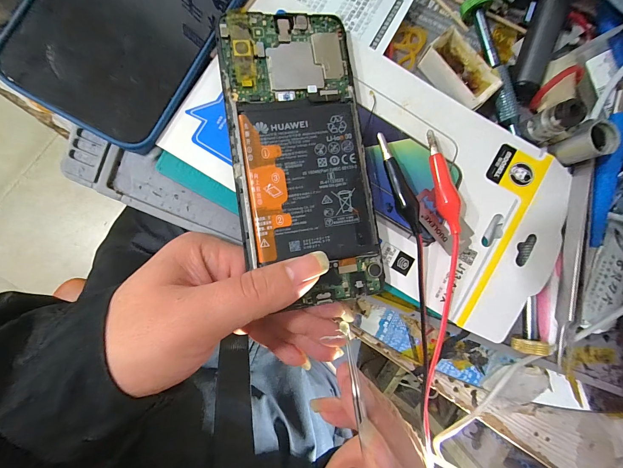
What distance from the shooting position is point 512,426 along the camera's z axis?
0.181m

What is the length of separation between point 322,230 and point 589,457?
0.241 m

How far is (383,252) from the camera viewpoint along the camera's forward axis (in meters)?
0.163

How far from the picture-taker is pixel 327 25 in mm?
160

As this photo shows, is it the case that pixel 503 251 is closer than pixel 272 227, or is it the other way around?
pixel 272 227

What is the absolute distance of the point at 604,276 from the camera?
0.594 feet

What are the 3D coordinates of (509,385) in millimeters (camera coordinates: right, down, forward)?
(128, 98, 177)

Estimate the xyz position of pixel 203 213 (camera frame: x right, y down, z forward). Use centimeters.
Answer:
(-6.3, -1.2, 16.1)

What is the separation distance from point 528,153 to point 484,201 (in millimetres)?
42

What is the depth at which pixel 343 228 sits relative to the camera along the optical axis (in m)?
0.146

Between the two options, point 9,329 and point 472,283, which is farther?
point 472,283

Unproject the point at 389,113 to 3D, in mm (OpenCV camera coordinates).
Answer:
(48, -74, 168)

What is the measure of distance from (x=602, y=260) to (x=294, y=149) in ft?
0.704

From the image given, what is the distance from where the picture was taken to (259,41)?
0.497 feet

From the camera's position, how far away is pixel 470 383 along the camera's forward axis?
17.8cm

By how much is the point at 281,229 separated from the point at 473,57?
159mm

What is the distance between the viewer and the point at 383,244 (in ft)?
0.535

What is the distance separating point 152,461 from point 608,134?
36.1 cm

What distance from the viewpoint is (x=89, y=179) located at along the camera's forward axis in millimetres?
160

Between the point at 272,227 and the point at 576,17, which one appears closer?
the point at 272,227

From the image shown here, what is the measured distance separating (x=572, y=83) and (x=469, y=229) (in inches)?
4.51
